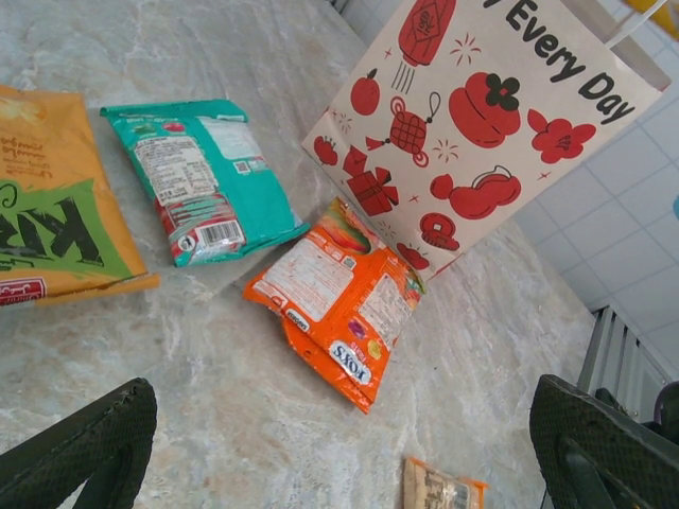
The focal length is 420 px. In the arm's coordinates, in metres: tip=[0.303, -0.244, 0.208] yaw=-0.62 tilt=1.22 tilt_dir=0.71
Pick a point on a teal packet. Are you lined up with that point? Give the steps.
Teal packet: pixel (220, 200)
Going straight down, the gripper lands at: (149, 505)
Offset right in the image ≈ -0.008 m, after correcting for the viewing angle (in raw pixels, the point is right of the landing spot)
Offset up in the image ≈ 0.203 m
Image right, in the arm's axes = (cos(yaw), sin(yaw)) = (cos(-0.62), sin(-0.62)) = (0.814, -0.581)
Image up, in the arm's axes = (-sin(yaw), cos(yaw)) = (0.581, 0.814)
Move = offset right × image right + offset up × image up = -0.008 × (0.814, -0.581) + 0.203 × (0.581, 0.814) = (0.111, 0.170) m
Goal = tip + move = (0.303, -0.244) + (0.111, 0.170) = (0.414, -0.074) m
Distance to move = √(0.111² + 0.170²) = 0.203 m
Lined up (within 0.02 m)? 0.203 ≥ 0.02, so no
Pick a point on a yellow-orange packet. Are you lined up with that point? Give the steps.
Yellow-orange packet: pixel (67, 246)
Going straight down, the gripper lands at: (149, 505)
Offset right in the image ≈ -0.090 m
Offset up in the image ≈ 0.130 m
Image right, in the arm's axes = (cos(yaw), sin(yaw)) = (cos(-0.62), sin(-0.62)) = (0.814, -0.581)
Image up, in the arm's axes = (-sin(yaw), cos(yaw)) = (0.581, 0.814)
Move = offset right × image right + offset up × image up = -0.090 × (0.814, -0.581) + 0.130 × (0.581, 0.814) = (0.002, 0.158) m
Goal = tip + move = (0.303, -0.244) + (0.002, 0.158) = (0.305, -0.086) m
Distance to move = √(0.002² + 0.158²) = 0.158 m
Lined up (within 0.02 m)? 0.158 ≥ 0.02, so no
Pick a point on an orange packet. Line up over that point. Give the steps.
Orange packet: pixel (343, 294)
Going straight down, the gripper lands at: (149, 505)
Offset right in the image ≈ 0.107 m
Offset up in the image ≈ 0.158 m
Image right, in the arm's axes = (cos(yaw), sin(yaw)) = (cos(-0.62), sin(-0.62)) = (0.814, -0.581)
Image up, in the arm's axes = (-sin(yaw), cos(yaw)) = (0.581, 0.814)
Move = offset right × image right + offset up × image up = 0.107 × (0.814, -0.581) + 0.158 × (0.581, 0.814) = (0.179, 0.066) m
Goal = tip + move = (0.303, -0.244) + (0.179, 0.066) = (0.482, -0.178) m
Distance to move = √(0.179² + 0.066²) = 0.191 m
Lined up before the move (within 0.02 m)? 0.191 ≥ 0.02, so no
